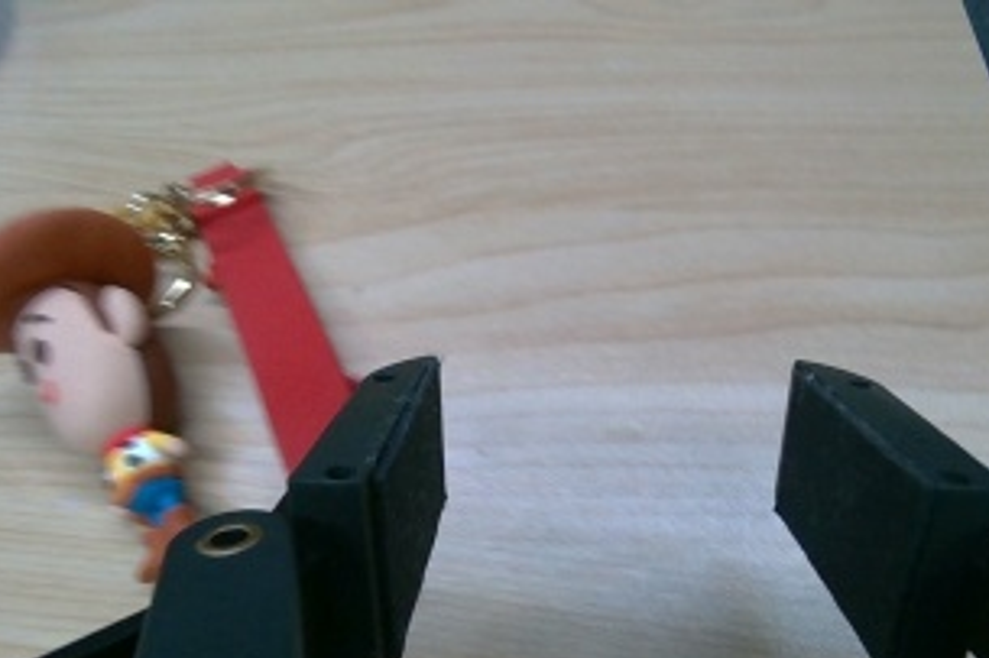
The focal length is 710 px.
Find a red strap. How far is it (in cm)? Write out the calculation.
Location: (303, 380)
Edge pixels: (234, 326), (305, 296)
Apparent span = √((305 − 234)² + (326 − 296)²) = 77 px
Actual span ≈ 1.6 cm
Depth = focal length × actual span ÷ apparent span = 710 × 1.6 ÷ 77 = 14.8 cm
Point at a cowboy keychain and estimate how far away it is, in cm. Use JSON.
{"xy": [59, 299], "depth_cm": 13.2}
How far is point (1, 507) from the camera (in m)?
0.141
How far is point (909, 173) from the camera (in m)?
0.175
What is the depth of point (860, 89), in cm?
19.3
